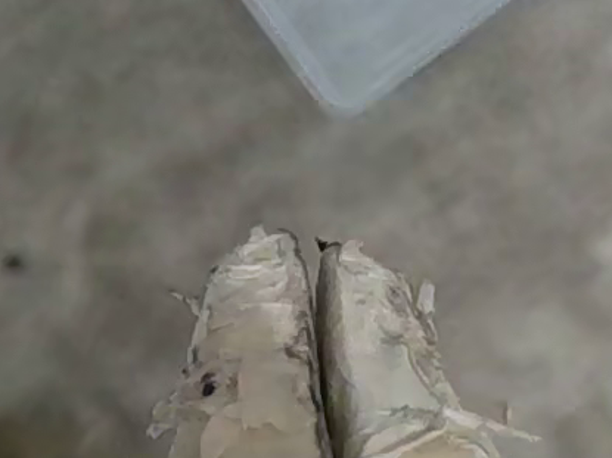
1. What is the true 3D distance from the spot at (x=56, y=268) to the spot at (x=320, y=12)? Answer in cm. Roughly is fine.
18
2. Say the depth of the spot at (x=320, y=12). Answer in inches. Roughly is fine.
18
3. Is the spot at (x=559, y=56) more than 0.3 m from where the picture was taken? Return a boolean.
true
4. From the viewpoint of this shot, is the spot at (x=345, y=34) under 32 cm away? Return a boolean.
false
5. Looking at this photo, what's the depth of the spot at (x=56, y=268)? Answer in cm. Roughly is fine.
48
